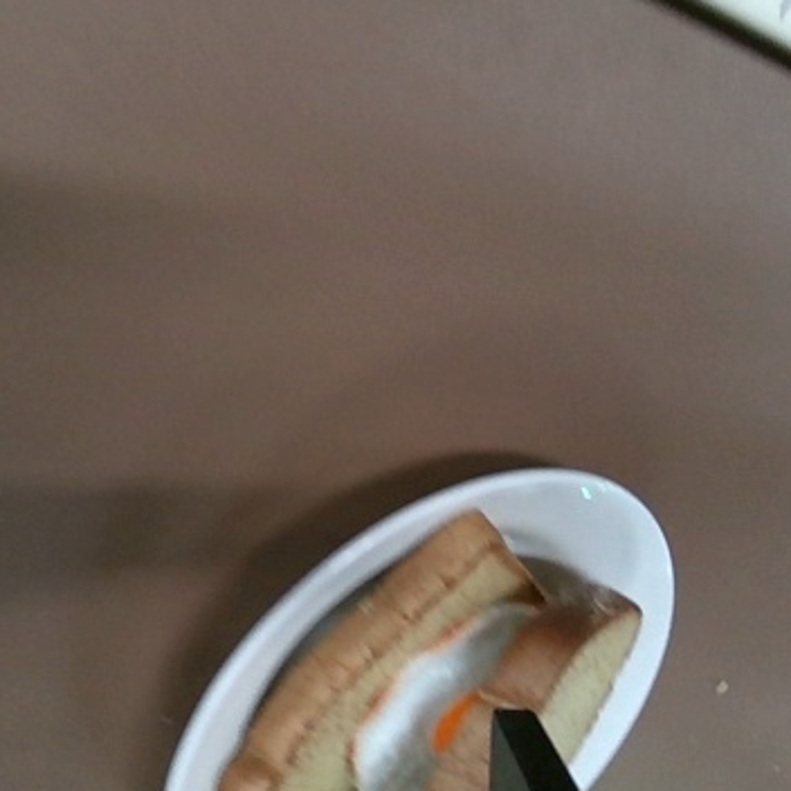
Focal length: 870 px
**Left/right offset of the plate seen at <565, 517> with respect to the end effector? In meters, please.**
Probably 0.108 meters right.

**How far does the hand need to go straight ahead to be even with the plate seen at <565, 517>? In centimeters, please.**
14.7 centimeters in the pointing direction.

